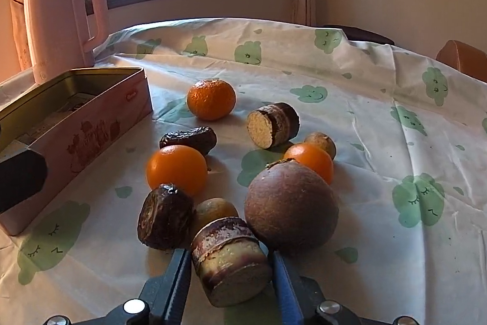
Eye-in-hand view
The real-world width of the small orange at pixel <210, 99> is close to 0.046 m.
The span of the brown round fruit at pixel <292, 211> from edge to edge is 0.045 m.
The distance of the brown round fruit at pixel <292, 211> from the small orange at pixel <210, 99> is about 0.152 m.
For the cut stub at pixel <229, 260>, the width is 0.029 m.
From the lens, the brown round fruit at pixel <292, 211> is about 0.112 m away.
